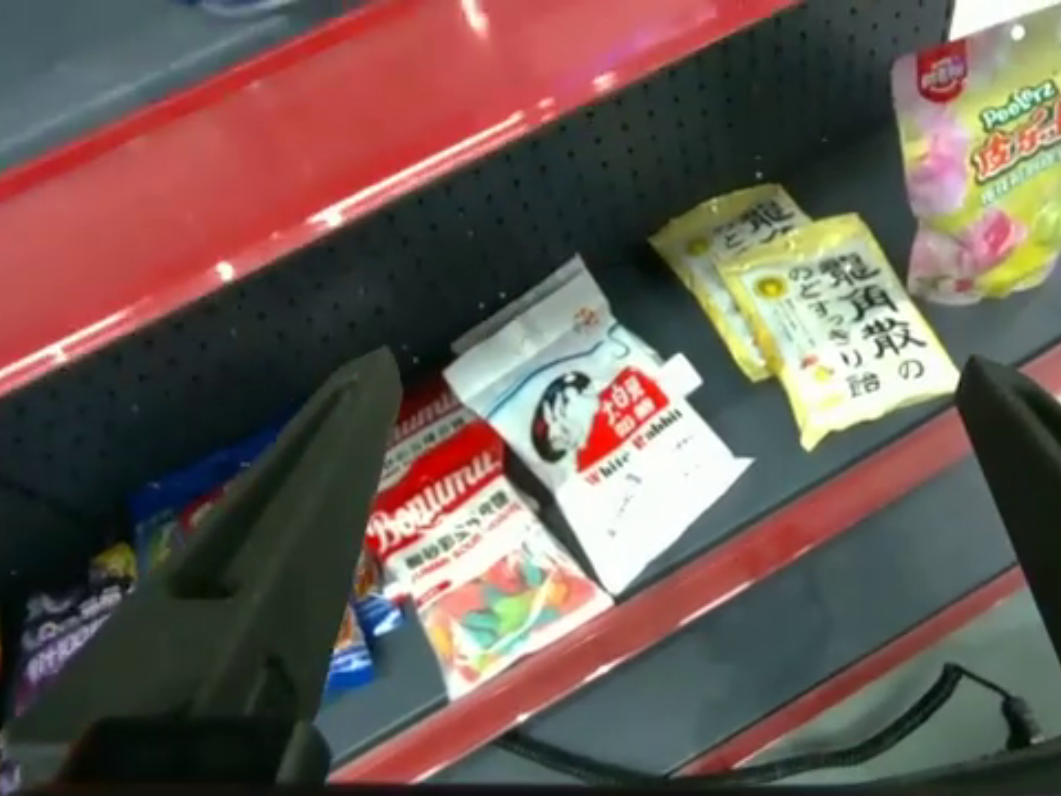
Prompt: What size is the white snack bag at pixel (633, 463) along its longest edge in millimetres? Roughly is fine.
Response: 211 millimeters

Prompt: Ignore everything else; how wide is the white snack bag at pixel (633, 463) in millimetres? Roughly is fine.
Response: 116 millimeters

